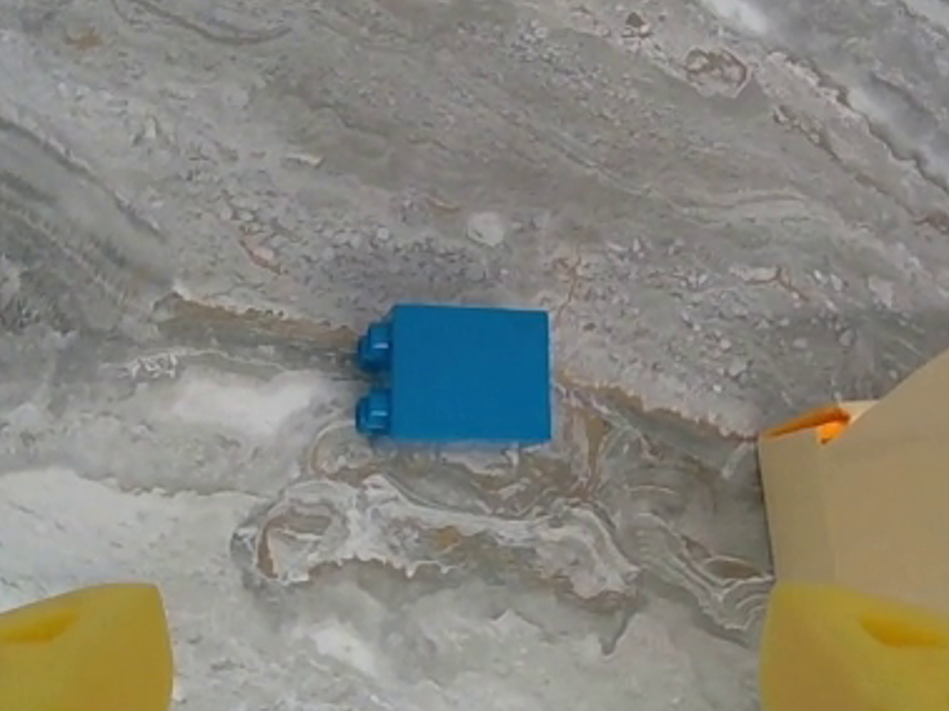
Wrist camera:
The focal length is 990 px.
### Along the gripper's forward direction, how far do the fingertips have left to the blue block? A rough figure will do.
5 in.

### For this frame, decide whether the end effector is aligned with the blue block to within 1 in.
No.

